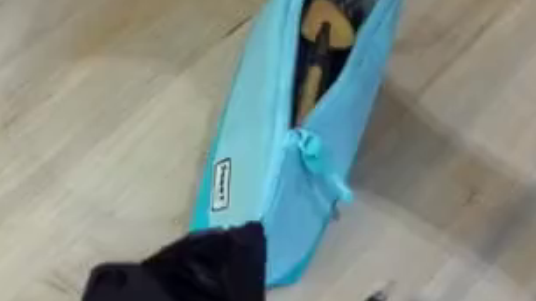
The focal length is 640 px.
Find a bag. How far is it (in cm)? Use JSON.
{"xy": [282, 151], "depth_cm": 34.2}
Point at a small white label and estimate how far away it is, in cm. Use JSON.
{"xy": [221, 184], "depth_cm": 39.0}
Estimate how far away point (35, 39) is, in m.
0.466
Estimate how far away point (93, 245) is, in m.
0.418
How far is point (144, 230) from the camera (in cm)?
42.4
